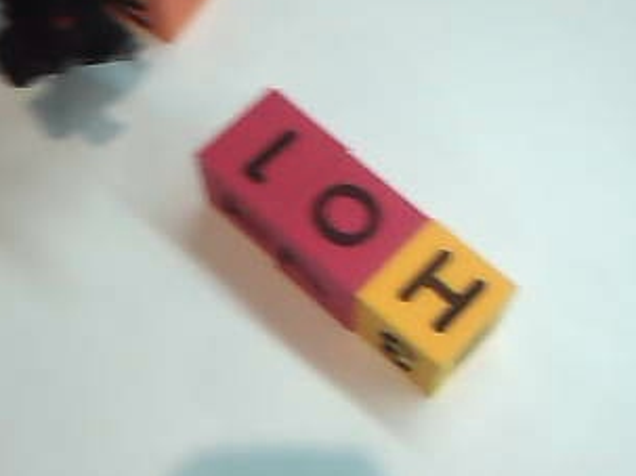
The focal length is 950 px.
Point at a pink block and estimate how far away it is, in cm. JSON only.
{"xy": [282, 179], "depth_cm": 40.7}
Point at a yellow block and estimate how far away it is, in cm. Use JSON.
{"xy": [437, 294], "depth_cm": 38.9}
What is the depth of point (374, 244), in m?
0.397
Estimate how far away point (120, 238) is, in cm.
46.7
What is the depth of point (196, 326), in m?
0.450
